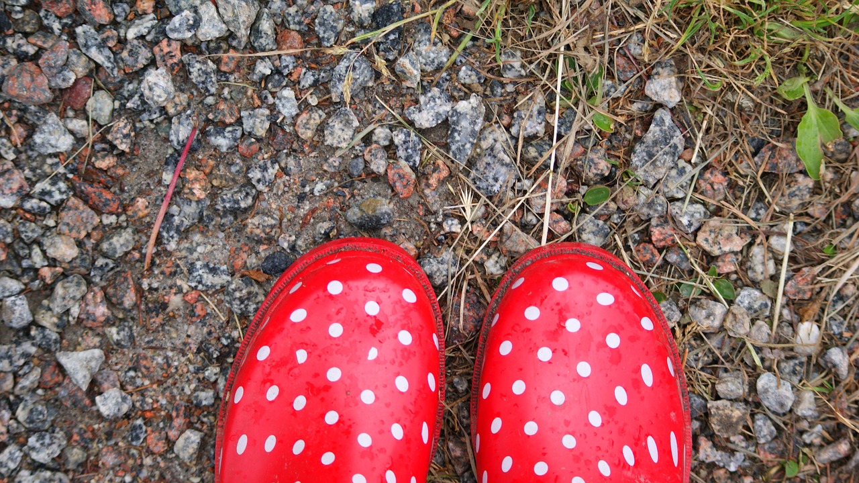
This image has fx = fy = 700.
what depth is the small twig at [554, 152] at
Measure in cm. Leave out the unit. 34.3
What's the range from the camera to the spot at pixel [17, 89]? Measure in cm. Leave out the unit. 30.7
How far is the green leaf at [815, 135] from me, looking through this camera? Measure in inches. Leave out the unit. 13.2
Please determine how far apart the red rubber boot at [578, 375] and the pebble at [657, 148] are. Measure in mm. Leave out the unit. 117
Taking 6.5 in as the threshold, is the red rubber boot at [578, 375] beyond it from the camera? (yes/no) Yes
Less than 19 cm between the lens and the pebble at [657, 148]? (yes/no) No
